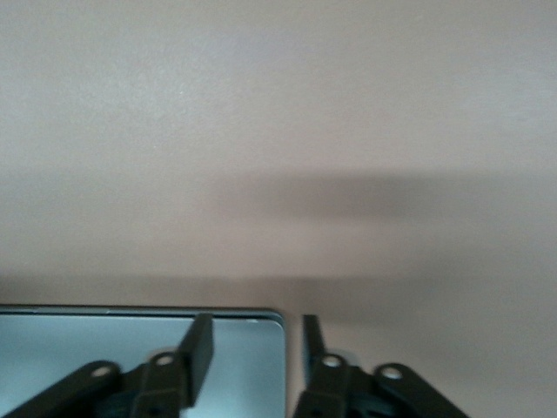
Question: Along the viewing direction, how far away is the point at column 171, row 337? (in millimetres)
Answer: 240

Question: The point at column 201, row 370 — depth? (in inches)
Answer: 5.5

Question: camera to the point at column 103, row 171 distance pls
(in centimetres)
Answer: 22.4

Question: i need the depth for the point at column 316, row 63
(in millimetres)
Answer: 208

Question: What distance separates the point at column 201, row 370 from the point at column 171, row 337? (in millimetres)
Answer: 113

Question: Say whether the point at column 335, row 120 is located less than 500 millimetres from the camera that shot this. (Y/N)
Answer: Y

